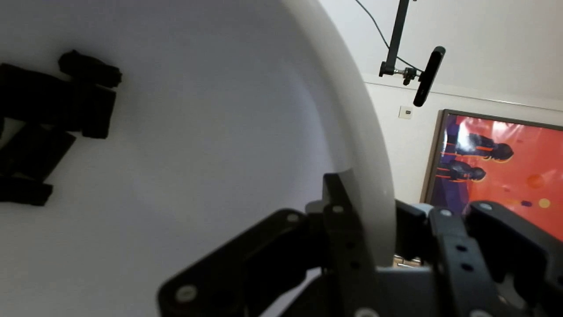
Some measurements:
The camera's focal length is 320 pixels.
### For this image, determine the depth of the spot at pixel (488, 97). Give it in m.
The camera is 1.586 m from the spot at pixel (488, 97).

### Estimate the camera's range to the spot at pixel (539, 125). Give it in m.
About 1.531 m from the camera.

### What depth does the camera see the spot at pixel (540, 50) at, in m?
It's 1.543 m away.

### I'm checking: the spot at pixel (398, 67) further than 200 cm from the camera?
No

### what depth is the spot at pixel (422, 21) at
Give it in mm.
It's 1604 mm away.

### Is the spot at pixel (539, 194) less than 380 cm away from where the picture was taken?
Yes

